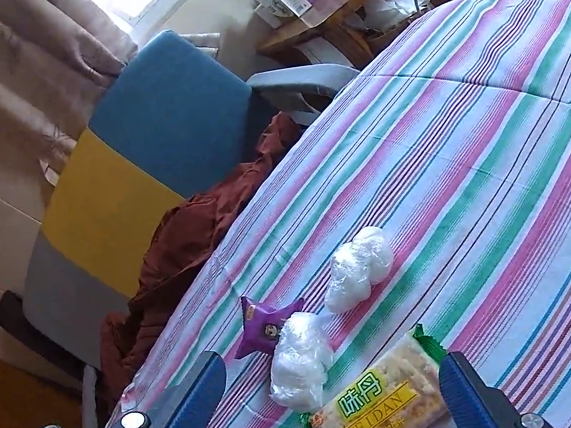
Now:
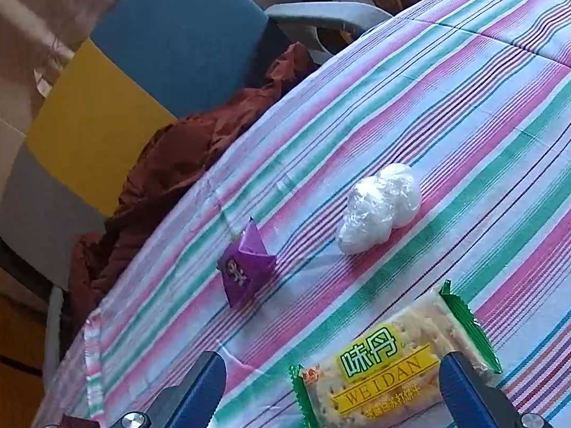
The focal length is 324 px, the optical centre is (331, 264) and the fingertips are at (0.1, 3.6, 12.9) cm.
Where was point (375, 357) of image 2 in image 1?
[365, 398]
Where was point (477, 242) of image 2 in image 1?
[446, 284]
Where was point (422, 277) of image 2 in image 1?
[402, 323]
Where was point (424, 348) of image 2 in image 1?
[404, 385]
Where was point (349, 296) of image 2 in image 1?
[345, 349]
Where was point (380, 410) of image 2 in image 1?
out of view
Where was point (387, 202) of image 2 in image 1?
[361, 264]
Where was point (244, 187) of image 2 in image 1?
[249, 262]
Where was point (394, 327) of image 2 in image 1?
[377, 371]
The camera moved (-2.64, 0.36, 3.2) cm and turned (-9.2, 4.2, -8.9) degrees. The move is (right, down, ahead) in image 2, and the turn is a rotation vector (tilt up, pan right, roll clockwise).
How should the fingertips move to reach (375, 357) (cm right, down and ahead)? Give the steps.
Match in image 1: (365, 398)
Lens distortion: small
With the camera's turn undone = (365, 398) rotated by (9.2, -4.2, 8.9) degrees = (324, 342)
Parallax in x = 324 − 375 = -51 px
Pixels from centre = 324 − 331 = -7 px
Depth = (focal length × move right − pixels from centre × move ahead) / parallax = (324 × (-2.64) − (-7) × 3.2) / (-51) = (-855.36 − (-22.4)) / (-51) = -832.96 / (-51) = 16.3 cm
Right of the camera = (x − centre x) × depth / focal length = (375 − 331) × 16.3 / 324 = 2.2 cm
Down from the camera = (y − centre y) × depth / focal length = (357 − 264) × 16.3 / 324 = 4.7 cm
From the fingertips = (right, down, depth) − fingertips = (2.2, 4.7, 16.3) − (0.1, 3.6, 12.9) = (2.1, 1.1, 3.4) cm
Would closing now pinch that exact spot? no
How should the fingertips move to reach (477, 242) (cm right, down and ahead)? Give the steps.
Match in image 1: (446, 284)
Lens distortion: too large to triangulate
Estimated depth ≈ 17.7 cm
Right of the camera ≈ 8.6 cm
Down from the camera ≈ -1.3 cm
From the fingertips = (right, down, depth) − fingertips = (8.6, -1.3, 17.7) − (0.1, 3.6, 12.9) = (8.5, -4.9, 4.8) cm
Would closing now pinch that exact spot? no
